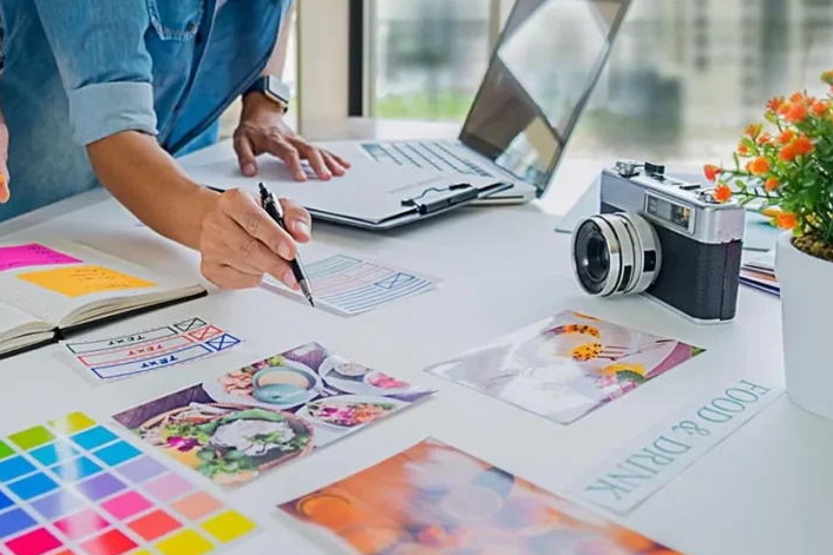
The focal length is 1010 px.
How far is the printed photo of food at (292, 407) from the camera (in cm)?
67.5
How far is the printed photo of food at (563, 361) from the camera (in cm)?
74.6
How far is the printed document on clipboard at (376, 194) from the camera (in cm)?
115.1
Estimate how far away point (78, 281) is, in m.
0.899
